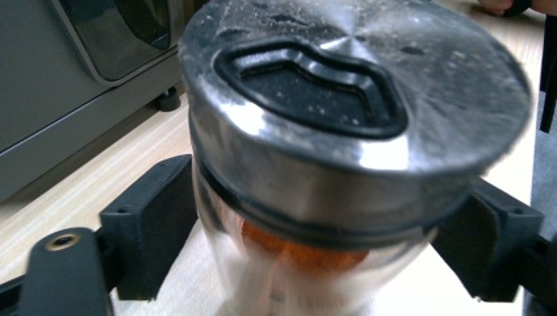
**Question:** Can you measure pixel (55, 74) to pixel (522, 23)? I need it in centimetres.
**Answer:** 40.0 centimetres or so.

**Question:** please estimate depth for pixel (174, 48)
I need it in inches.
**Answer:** It's 6.8 inches away.

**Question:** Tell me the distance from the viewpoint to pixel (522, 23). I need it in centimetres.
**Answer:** Roughly 29.1 centimetres from the viewpoint.

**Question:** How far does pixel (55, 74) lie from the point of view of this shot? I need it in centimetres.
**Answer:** I'd say 12.7 centimetres.

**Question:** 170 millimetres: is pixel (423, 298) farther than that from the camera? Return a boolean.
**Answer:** False

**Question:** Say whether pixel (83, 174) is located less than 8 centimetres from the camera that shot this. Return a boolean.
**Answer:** False

